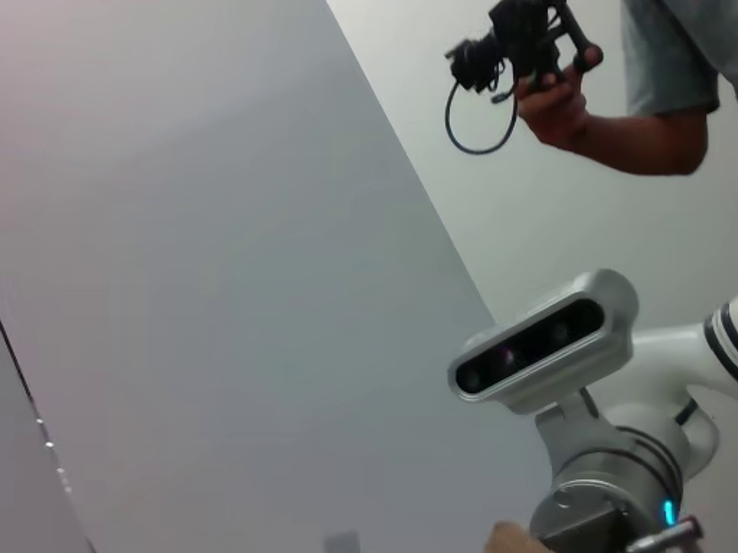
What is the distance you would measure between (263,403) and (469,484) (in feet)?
0.640

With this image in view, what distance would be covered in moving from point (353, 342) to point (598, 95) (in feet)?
6.398

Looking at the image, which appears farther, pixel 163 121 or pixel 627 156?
pixel 627 156

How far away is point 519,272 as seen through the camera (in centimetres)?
236.5

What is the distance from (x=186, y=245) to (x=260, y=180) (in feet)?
0.299

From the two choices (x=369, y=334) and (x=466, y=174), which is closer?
(x=369, y=334)

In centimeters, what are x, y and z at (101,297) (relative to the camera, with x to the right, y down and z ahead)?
(-24.9, 1.9, 82.5)

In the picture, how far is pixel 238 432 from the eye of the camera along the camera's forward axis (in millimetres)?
793

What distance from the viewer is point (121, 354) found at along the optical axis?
0.817m

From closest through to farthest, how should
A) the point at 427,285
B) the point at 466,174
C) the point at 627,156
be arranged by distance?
1. the point at 427,285
2. the point at 627,156
3. the point at 466,174

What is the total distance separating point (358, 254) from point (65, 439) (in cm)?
31.9

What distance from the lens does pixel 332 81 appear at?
802 millimetres

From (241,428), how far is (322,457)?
0.256 ft

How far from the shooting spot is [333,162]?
797 millimetres

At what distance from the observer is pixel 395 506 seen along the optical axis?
765 millimetres

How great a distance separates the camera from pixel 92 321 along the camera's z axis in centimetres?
82.5

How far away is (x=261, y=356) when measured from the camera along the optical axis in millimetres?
795

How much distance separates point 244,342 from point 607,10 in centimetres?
210.4

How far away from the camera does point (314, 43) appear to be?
80.8 centimetres

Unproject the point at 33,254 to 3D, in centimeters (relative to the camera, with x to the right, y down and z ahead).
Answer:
(-31.7, -2.1, 84.0)

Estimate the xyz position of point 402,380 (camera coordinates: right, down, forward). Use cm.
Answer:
(3.0, 9.2, 77.3)

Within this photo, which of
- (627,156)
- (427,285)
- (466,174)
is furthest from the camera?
(466,174)

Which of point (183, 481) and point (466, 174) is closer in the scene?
point (183, 481)
